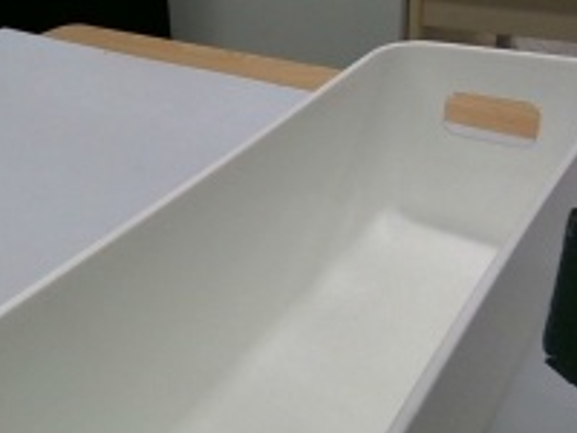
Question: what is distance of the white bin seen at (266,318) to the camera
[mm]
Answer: I'd say 266 mm.

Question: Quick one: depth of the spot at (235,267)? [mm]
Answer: It's about 236 mm away.

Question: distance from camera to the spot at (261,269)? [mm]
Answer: About 253 mm from the camera.

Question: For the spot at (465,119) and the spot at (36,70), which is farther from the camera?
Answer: The spot at (36,70), it's more distant.

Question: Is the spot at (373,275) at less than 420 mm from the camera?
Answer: yes

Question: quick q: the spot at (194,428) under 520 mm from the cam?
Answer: yes

